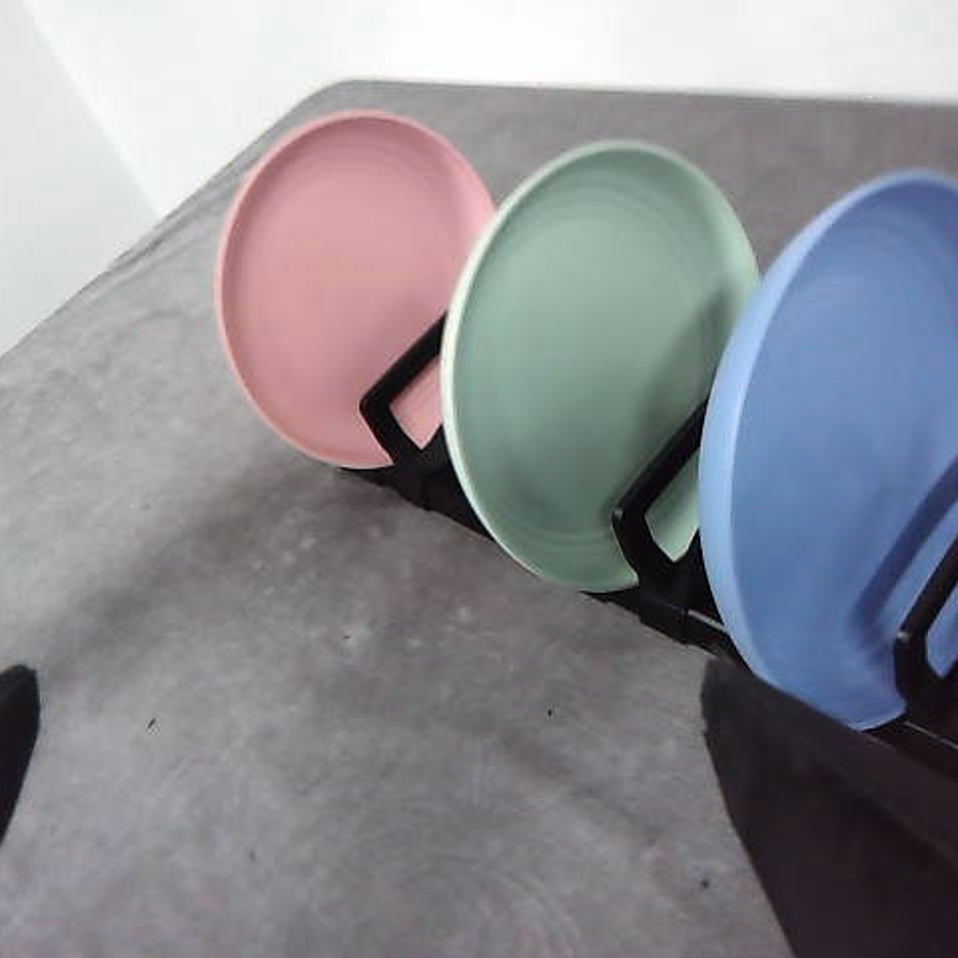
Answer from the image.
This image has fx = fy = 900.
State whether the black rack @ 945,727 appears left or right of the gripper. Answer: Right.
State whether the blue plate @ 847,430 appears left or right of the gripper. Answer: Right.
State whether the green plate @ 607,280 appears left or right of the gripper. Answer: Right.
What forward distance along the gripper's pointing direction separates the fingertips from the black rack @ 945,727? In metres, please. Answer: 0.177 metres.
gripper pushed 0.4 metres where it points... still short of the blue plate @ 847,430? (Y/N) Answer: N.
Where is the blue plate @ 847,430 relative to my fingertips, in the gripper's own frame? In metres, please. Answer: Right 0.183 metres; down 0.037 metres; forward 0.227 metres.
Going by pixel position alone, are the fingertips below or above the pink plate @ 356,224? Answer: Below.
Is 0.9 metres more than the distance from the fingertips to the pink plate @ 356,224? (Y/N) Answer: Y.
